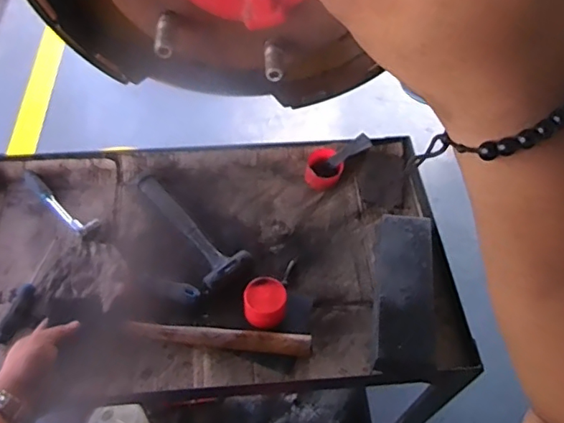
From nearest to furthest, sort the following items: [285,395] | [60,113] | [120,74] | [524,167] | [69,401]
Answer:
[524,167]
[120,74]
[69,401]
[285,395]
[60,113]

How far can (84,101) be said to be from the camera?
2.357 m

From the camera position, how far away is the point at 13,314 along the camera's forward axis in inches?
31.58

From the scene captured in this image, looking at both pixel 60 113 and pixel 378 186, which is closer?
pixel 378 186

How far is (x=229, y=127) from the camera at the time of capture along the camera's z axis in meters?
2.261

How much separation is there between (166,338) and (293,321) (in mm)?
202

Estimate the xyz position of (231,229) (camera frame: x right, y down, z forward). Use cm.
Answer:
(-8.9, 3.2, 91.7)

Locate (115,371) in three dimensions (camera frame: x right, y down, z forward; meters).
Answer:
(-0.238, 0.228, 0.735)

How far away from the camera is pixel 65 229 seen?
903 mm

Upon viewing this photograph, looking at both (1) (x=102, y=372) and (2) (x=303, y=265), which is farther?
(2) (x=303, y=265)

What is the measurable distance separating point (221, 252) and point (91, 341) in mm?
266

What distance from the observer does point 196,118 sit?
7.546 ft

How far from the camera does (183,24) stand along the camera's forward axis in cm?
33.6

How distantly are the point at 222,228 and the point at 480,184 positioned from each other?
0.713 metres

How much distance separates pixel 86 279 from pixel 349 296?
0.435 m

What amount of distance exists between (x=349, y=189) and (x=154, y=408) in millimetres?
888

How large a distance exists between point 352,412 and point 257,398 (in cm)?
26.7

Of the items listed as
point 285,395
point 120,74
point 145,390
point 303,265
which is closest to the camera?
point 120,74

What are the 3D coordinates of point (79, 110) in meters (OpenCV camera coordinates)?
(-0.921, -0.459, 2.355)

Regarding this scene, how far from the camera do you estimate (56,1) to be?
1.107 feet

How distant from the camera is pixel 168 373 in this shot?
2.585 feet

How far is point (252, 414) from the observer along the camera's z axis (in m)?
1.454

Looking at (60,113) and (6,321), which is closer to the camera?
(6,321)
